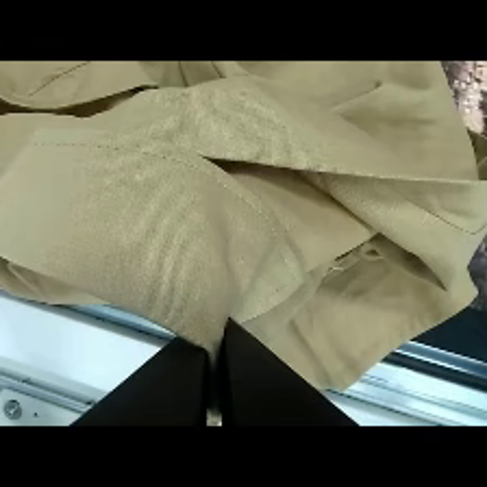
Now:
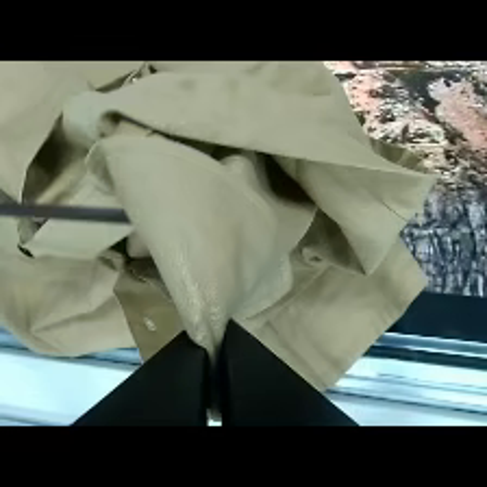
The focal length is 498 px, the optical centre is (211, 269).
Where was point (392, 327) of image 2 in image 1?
[419, 336]
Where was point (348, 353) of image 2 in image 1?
[365, 356]
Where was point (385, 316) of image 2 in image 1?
[416, 324]
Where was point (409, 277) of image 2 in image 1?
[456, 289]
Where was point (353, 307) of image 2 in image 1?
[381, 308]
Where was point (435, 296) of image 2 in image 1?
[474, 312]
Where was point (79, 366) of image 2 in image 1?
[55, 315]
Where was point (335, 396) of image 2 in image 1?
[335, 397]
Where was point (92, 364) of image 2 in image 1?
[70, 315]
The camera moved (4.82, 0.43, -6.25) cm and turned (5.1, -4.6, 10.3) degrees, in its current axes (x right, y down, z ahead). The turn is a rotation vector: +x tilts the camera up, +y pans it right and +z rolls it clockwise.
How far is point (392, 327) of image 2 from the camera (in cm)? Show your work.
Match in image 1: (419, 336)
Lens distortion: small
Corrected for the turn = (419, 336) rotated by (-5.1, 4.6, -10.3) degrees = (484, 341)
Disparity in x = 484 - 392 = 92 px
Pixels from centre = 484 - 211 = 273 px
Depth = (focal length × move right - pixels from centre × move ahead) / disparity = (498 × 4.82 - 273 × (-6.25)) / 92 = (2400.36 - (-1706.25)) / 92 = 4106.61 / 92 = 44.6 cm
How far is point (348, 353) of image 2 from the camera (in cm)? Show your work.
Match in image 1: (365, 356)
Lens distortion: small
Corrected for the turn = (365, 356) rotated by (-5.1, 4.6, -10.3) degrees = (431, 371)
Disparity in x = 431 - 348 = 83 px
Pixels from centre = 431 - 211 = 220 px
Depth = (focal length × move right - pixels from centre × move ahead) / disparity = (498 × 4.82 - 220 × (-6.25)) / 83 = (2400.36 - (-1375)) / 83 = 3775.36 / 83 = 45.5 cm
